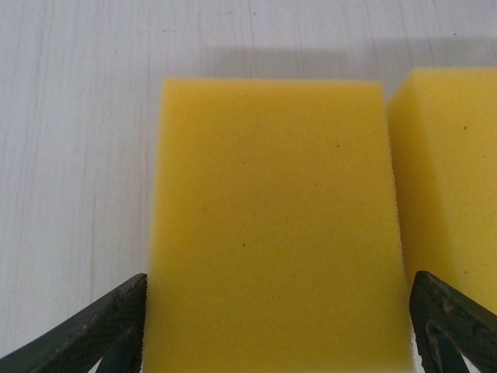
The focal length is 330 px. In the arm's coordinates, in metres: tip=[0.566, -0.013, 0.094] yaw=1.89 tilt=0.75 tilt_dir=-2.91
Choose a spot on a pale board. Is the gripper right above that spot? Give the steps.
Pale board: at (86, 92)
Spot straight below the gripper: (282, 290)
Error right in the image: about -0.074 m
Error up in the image: about 0.070 m
Image right, in the arm's axes = (cos(yaw), sin(yaw)) = (cos(1.89), sin(1.89)) = (-0.314, 0.949)
Image up, in the arm's axes = (-sin(yaw), cos(yaw)) = (-0.949, -0.314)
Move = error right * image right + error up * image up = -0.074 * (-0.314, 0.949) + 0.070 * (-0.949, -0.314) = (-0.043, -0.092) m
New position = tip + move = (0.566, -0.013) + (-0.043, -0.092) = (0.523, -0.105) m
Distance to move = sqrt((-0.043)^2 + (-0.092)^2) = 0.102 m
Lined up (within 0.02 m)? 0.102 >= 0.02, so no
